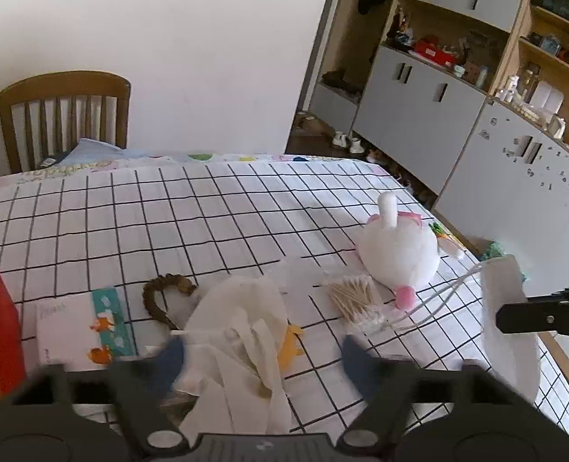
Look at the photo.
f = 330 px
So is the spot at pixel (306, 249) further from the camera than 0.2 meters, would you say?
(a) No (b) Yes
=> (b) Yes
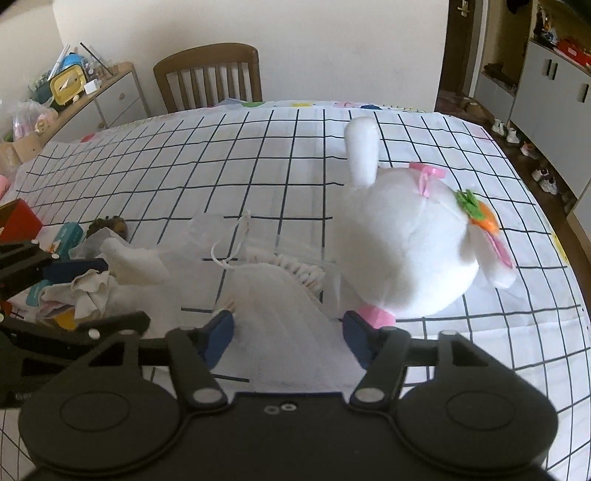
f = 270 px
So is the spot at pixel (85, 207) further from the camera than 0.15 meters, would you say?
(a) Yes (b) No
=> (a) Yes
